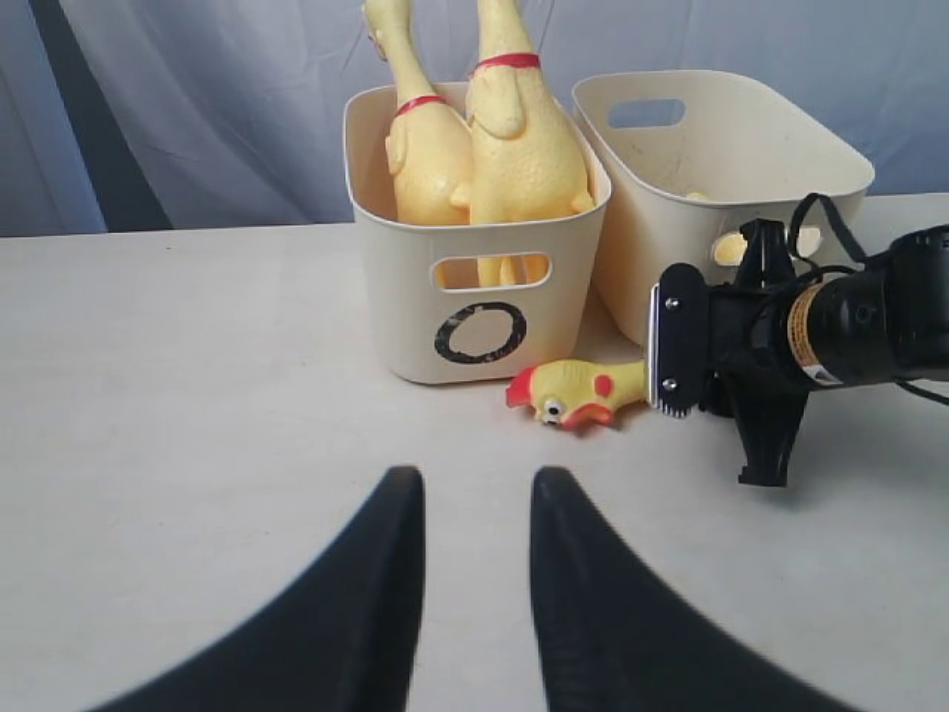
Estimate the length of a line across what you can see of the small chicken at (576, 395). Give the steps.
Real size ≈ 4.6 cm
Endpoints: (576, 361), (576, 427)
Size in the image = 427 − 361 = 66 px
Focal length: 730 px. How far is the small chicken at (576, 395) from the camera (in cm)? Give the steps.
Distance from the camera = focal length × real size ÷ size in the image = 730 × 4.6 ÷ 66 = 50.9 cm
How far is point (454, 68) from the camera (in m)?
0.799
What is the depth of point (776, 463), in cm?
40.6
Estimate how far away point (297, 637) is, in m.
0.070
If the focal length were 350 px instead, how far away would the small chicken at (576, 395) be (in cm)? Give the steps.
Distance from the camera = focal length × real size ÷ size in the image = 350 × 4.6 ÷ 66 = 24.4 cm
